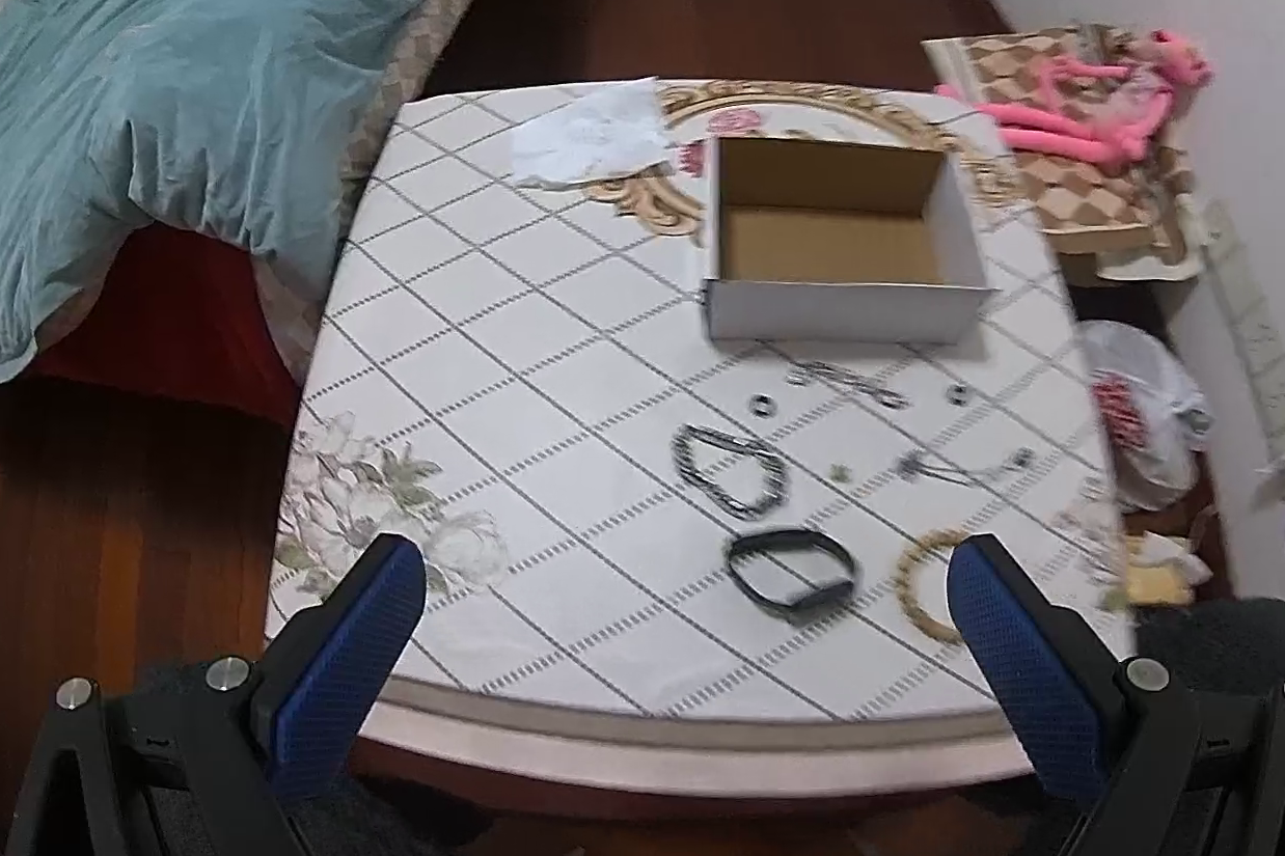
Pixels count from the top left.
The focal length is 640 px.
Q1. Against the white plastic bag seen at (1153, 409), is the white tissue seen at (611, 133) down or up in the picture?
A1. up

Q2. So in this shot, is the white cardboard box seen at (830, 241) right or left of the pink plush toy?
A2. left

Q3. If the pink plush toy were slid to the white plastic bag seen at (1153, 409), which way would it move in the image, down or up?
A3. down

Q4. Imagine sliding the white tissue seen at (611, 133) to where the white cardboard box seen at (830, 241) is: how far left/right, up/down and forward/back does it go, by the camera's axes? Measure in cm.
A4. right 16.5; down 9.6; back 4.1

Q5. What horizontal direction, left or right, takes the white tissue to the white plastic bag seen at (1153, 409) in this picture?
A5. right

